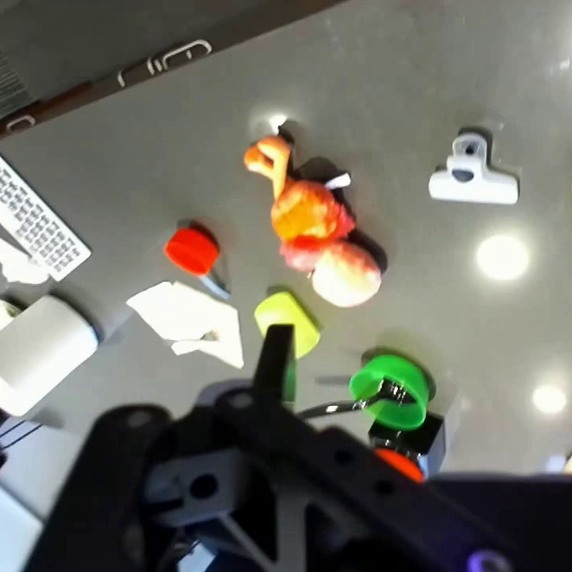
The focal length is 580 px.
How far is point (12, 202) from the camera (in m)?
1.109
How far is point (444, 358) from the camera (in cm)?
78.5
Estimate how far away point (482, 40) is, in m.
0.503
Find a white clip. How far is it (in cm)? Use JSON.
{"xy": [468, 183], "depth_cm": 56.6}
